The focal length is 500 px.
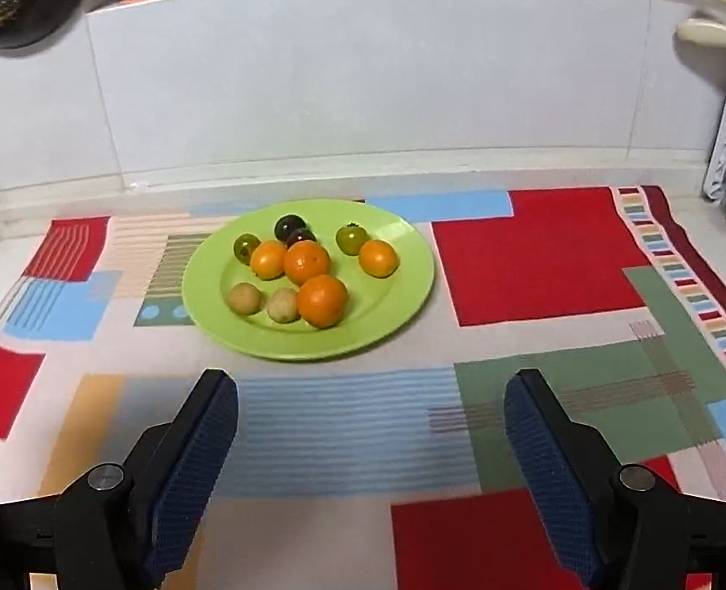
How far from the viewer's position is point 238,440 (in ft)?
1.05

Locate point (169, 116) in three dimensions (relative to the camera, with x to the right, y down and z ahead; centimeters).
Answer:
(-20.2, -18.0, 46.9)

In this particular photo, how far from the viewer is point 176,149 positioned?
495mm

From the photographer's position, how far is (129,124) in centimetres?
47.1

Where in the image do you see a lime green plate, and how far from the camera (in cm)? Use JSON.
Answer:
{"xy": [402, 301], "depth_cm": 39.8}

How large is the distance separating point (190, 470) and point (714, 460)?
34.5 cm

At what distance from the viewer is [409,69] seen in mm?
453

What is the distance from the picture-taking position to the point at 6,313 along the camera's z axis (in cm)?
40.0

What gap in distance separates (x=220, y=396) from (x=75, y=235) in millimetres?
505

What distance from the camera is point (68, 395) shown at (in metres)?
0.34

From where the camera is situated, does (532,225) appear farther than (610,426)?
Yes

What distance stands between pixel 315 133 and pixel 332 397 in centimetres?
27.9

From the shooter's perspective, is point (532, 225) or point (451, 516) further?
point (532, 225)

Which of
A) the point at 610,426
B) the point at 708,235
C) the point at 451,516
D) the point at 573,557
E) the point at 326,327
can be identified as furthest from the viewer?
the point at 708,235

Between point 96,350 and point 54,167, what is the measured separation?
0.26 m

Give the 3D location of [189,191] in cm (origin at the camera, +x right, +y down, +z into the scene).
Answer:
(-18.9, -10.9, 51.2)

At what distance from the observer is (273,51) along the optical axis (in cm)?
43.4

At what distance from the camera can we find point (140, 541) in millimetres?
62
